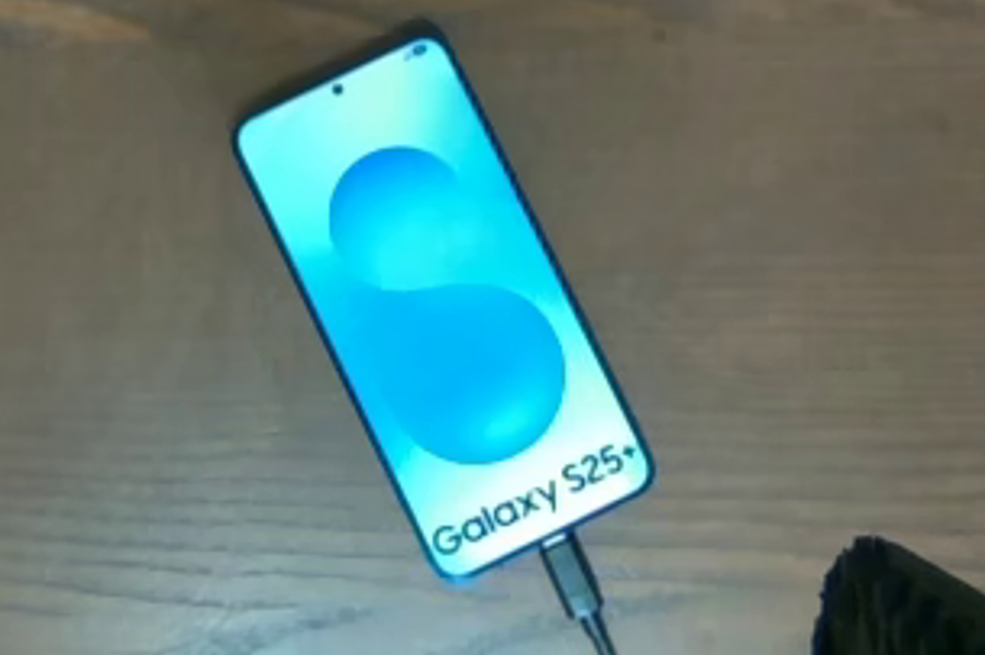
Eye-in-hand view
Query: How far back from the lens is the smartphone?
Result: 321 millimeters.
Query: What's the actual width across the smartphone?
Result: 74 millimeters.
